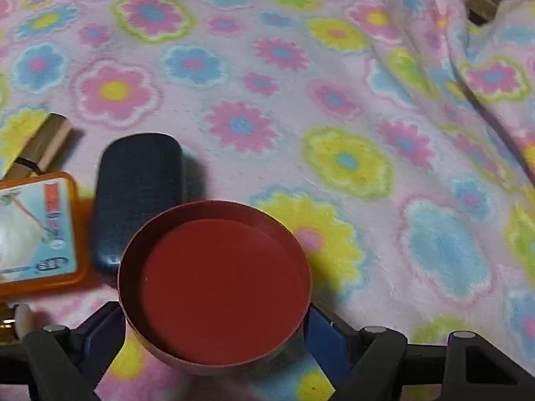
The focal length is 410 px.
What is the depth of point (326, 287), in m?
0.198
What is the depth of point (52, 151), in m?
0.233
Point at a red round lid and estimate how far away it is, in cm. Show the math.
Location: (214, 279)
Opposite edges: (118, 283), (310, 283)
Apparent size = 310 − 118 = 192 px
True size ≈ 6.6 cm
Distance from the camera = focal length × true size ÷ apparent size = 410 × 6.6 ÷ 192 = 14.1 cm
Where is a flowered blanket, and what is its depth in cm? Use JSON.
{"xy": [454, 176], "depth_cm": 24.3}
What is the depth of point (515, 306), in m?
0.198
